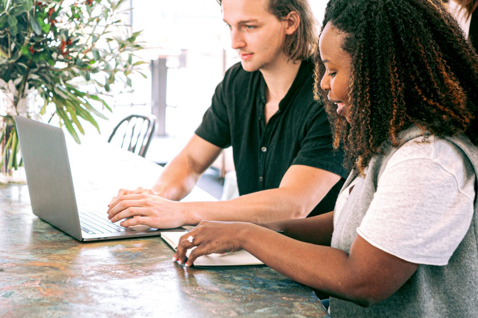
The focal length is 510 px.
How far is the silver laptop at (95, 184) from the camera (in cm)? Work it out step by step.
Endpoints: (15, 116), (158, 234)
Real span: about 40.2 cm
Apparent span = sqrt((158 - 15)^2 + (234 - 116)^2) = 185 px
Distance = focal length * real span / apparent span = 510 * 40.2 / 185 = 110.8 cm
